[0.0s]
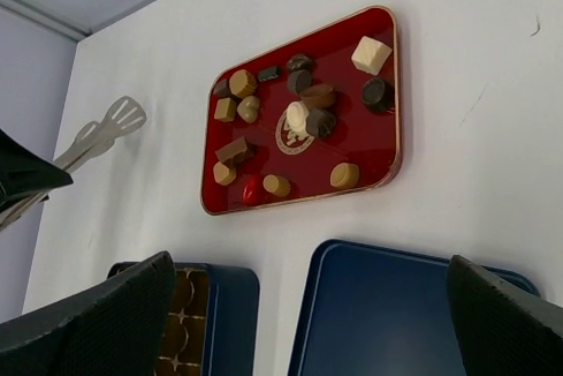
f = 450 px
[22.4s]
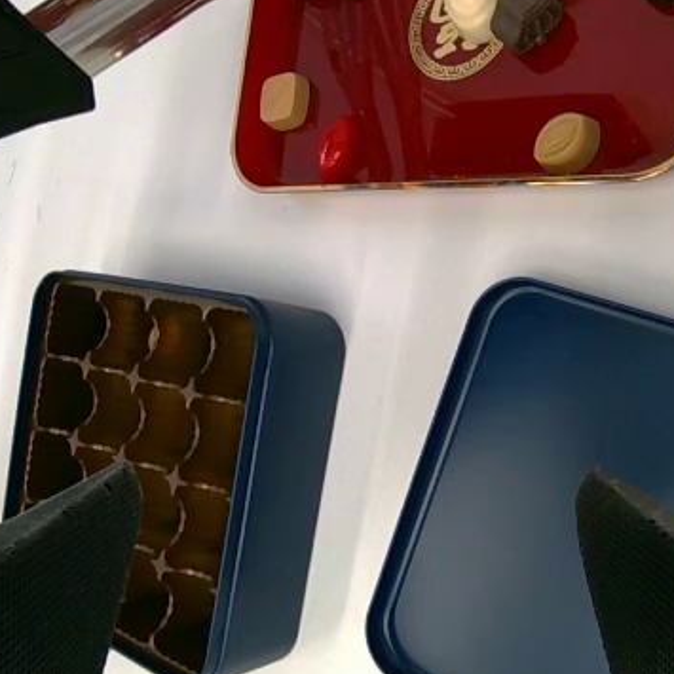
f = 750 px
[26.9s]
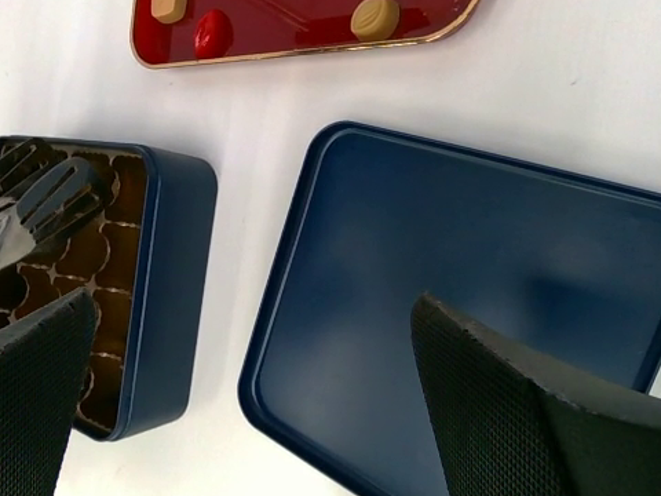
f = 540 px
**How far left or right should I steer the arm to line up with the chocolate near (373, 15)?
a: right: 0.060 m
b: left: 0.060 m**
a

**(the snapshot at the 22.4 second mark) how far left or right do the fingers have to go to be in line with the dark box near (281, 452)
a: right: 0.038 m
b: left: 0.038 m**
b

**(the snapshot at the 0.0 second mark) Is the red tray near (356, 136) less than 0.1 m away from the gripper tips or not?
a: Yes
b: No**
b

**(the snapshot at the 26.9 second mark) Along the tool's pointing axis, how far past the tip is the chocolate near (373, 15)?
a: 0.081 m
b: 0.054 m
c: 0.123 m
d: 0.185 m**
d

